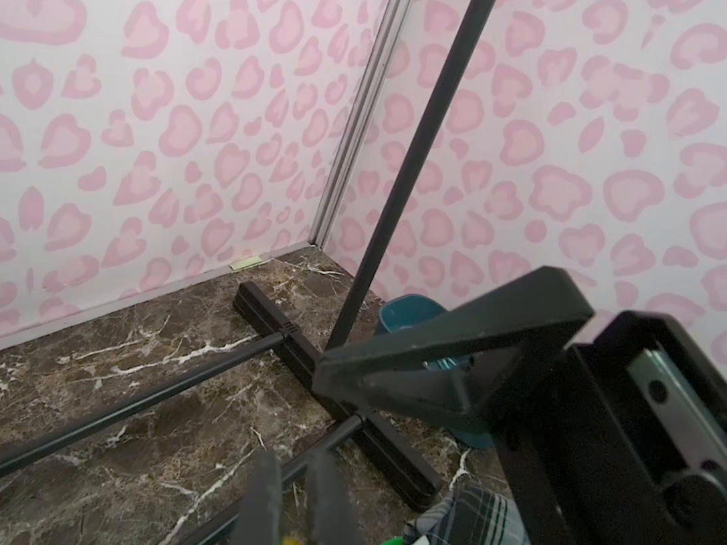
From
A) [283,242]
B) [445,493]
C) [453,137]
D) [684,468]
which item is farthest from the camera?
[283,242]

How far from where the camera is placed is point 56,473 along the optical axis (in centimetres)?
42.9

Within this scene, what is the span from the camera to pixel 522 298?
144 mm

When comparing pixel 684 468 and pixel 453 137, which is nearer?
pixel 684 468

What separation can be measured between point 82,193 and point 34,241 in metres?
0.078

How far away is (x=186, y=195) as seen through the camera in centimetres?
65.5

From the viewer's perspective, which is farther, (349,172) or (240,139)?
(349,172)

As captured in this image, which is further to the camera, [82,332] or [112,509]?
[82,332]

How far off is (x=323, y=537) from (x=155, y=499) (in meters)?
0.468

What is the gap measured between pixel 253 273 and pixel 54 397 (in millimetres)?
385

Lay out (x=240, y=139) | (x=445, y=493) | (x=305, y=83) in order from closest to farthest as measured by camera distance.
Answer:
(x=445, y=493)
(x=240, y=139)
(x=305, y=83)

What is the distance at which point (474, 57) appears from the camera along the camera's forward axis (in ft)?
2.540

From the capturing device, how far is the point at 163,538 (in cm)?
43.3

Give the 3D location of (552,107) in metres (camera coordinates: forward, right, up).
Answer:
(0.737, 0.290, 0.247)

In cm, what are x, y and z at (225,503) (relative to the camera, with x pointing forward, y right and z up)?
(7.7, -2.4, -3.6)

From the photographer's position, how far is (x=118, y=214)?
574 mm

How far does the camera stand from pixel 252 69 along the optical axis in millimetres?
629

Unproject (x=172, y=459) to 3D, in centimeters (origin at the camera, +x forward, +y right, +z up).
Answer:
(49.2, -21.4, -19.2)

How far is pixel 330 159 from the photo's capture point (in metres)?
0.923

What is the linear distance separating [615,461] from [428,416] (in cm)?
5.5

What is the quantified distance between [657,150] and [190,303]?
2.329 feet

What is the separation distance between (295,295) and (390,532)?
0.747 metres

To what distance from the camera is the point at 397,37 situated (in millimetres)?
829
